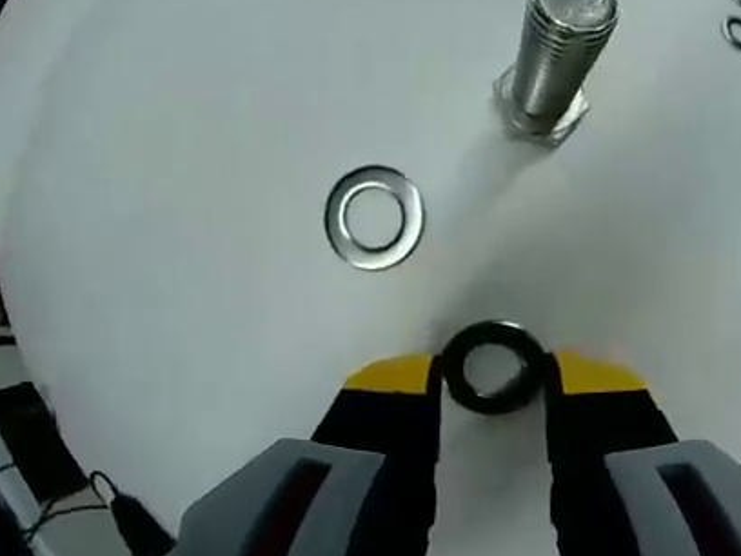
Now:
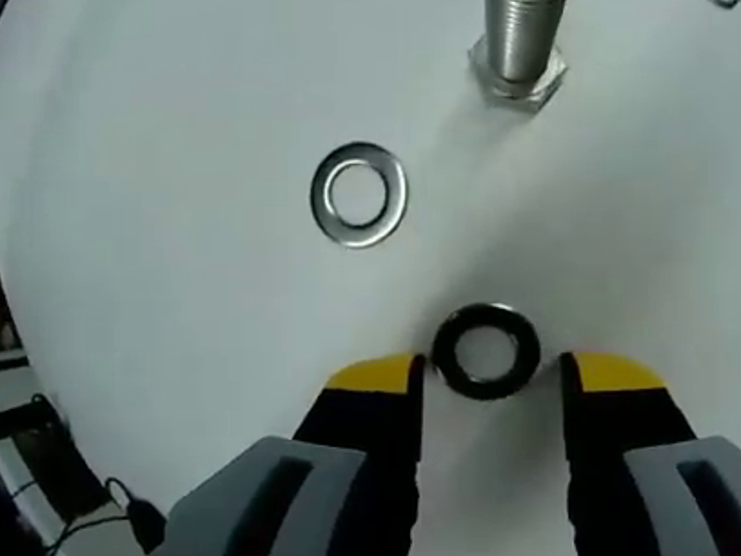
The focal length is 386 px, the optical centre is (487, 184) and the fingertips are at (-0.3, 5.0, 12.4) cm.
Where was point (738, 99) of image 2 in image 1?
out of view
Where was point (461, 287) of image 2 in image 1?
[472, 309]
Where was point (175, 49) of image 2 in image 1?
[191, 54]
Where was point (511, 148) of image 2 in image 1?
[529, 180]
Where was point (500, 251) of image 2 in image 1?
[512, 276]
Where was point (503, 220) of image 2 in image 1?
[517, 248]
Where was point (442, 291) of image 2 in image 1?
[453, 314]
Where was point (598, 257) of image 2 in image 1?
[605, 283]
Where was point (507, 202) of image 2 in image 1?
[522, 231]
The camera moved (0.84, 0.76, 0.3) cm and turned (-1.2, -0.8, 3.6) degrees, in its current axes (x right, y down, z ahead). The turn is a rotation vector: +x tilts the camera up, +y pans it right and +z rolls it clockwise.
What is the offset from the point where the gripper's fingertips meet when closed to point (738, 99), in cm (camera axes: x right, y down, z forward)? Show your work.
In image 1: out of view, so can't triangulate
Depth by eye ~ 13.5 cm
Right of the camera ~ 10.6 cm
Down from the camera ~ -3.6 cm
Offset = (right, down, depth) - fingertips = (10.6, -3.6, 13.5) - (-0.3, 5.0, 12.4) = (10.9, -8.6, 1.1) cm
Between the fingers? no
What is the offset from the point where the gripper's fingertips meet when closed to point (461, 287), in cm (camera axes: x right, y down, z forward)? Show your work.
In image 1: (472, 309)
Lens distortion: small
Without the rotation = (472, 309) rotated by (1.2, 0.8, -3.6) degrees = (485, 301)
Parallax in x = 485 - 461 = 24 px
Pixels from centre = 485 - 487 = -2 px
Depth = (focal length * move right - pixels from centre * move ahead) / parallax = (386 * 0.84 - (-2) * 0.3) / 24 = (324.24 - (-0.6)) / 24 = 324.84 / 24 = 13.5 cm
Right of the camera = (x - centre x) * depth / focal length = (461 - 487) * 13.5 / 386 = -0.9 cm
Down from the camera = (y - centre y) * depth / focal length = (287 - 184) * 13.5 / 386 = 3.6 cm
Offset = (right, down, depth) - fingertips = (-0.9, 3.6, 13.5) - (-0.3, 5.0, 12.4) = (-0.6, -1.4, 1.1) cm
Between the fingers? maybe
